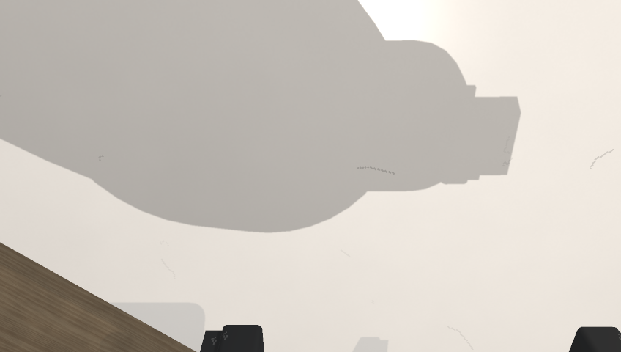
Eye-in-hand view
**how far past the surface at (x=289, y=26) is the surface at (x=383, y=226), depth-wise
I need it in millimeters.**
37

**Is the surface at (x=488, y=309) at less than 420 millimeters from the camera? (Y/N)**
Y

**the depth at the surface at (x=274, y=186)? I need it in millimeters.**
177

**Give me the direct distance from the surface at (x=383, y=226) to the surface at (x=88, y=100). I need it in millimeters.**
118

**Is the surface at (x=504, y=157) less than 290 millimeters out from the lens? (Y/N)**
Y

